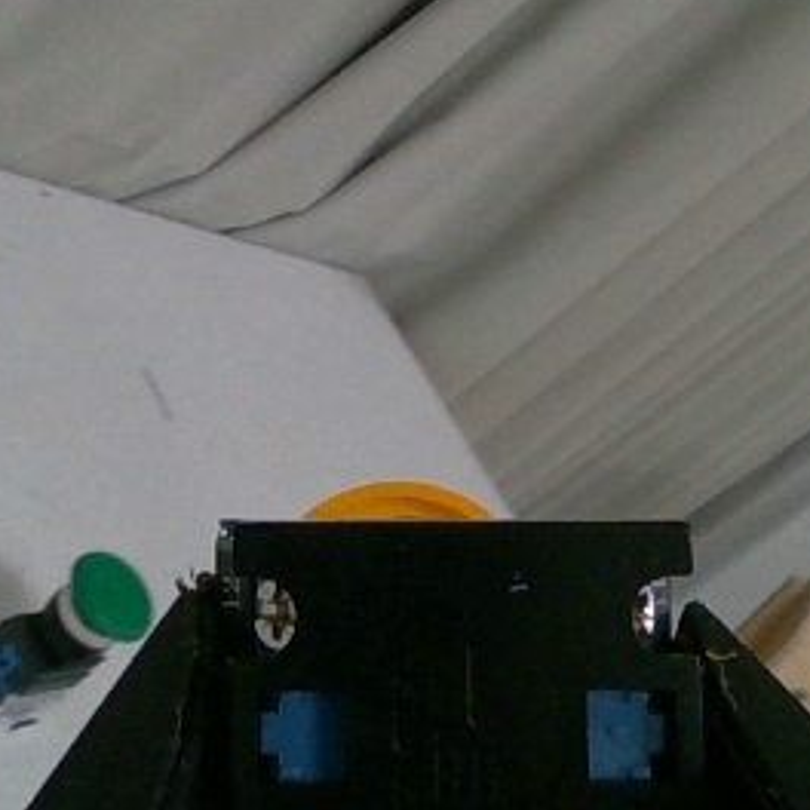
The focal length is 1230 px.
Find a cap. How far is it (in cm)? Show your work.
Position in the image: (108, 590)
Edges: (111, 553), (111, 639)
Size in the image = 639 - 553 = 86 px
True size: about 3.2 cm
Depth = focal length * true size / size in the image = 1230 * 3.2 / 86 = 45.8 cm
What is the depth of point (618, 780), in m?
0.084
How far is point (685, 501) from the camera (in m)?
2.048
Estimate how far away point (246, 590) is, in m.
0.088
